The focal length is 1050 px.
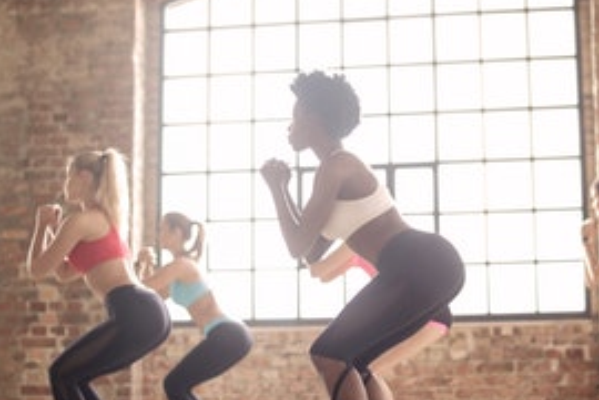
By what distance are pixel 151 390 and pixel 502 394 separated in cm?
262

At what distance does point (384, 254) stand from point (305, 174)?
4.80 meters

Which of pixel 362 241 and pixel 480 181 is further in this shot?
pixel 480 181

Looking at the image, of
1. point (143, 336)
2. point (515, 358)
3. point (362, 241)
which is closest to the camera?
point (362, 241)

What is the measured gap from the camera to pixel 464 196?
8.01 meters

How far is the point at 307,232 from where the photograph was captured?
3599mm

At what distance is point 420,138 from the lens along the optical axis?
8.14 m

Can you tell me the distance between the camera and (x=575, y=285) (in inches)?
305

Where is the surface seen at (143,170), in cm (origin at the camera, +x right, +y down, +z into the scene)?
(-123, -23, 840)

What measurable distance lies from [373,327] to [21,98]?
5590mm

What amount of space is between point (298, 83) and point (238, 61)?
190 inches

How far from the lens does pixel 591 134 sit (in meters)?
7.87

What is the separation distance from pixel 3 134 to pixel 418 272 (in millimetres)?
5654

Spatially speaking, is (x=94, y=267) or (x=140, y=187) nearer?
(x=94, y=267)

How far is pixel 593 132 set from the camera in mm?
7864

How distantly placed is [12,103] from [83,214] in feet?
12.5

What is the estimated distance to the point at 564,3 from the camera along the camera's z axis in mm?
8152

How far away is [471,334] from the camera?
24.9ft

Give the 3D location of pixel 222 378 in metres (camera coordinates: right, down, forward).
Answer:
(-0.57, 1.33, 7.81)

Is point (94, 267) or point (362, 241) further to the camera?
point (94, 267)

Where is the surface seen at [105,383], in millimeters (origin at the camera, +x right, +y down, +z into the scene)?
(-1438, 1362, 7837)

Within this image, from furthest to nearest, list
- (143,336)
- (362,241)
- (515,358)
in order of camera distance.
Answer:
(515,358) > (143,336) > (362,241)

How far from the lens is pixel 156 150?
8521mm
